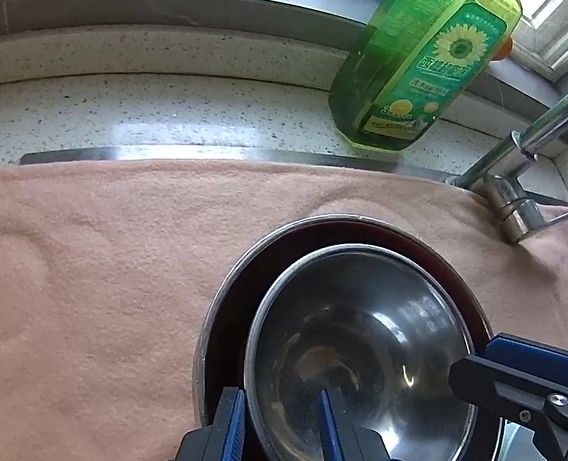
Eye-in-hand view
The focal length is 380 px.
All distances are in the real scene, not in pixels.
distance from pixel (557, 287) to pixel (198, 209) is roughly 35.3 cm
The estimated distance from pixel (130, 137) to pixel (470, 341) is 27.0 cm.
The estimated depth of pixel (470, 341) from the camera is 15.5 cm.
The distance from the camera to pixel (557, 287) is 32.2 cm.
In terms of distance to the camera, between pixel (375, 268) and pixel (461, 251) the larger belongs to pixel (461, 251).
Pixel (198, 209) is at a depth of 22.7 cm.
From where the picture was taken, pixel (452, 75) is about 27.9 cm away.
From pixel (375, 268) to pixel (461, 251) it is 16.3 cm.
